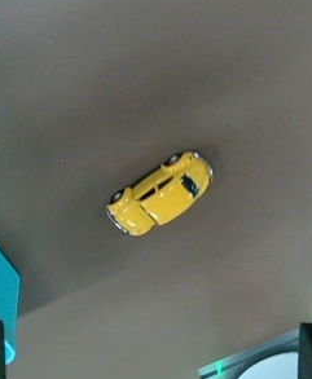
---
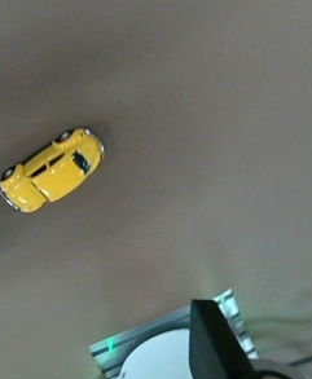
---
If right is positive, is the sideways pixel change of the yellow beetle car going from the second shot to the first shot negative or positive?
positive
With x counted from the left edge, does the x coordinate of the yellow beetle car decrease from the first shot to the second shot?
yes
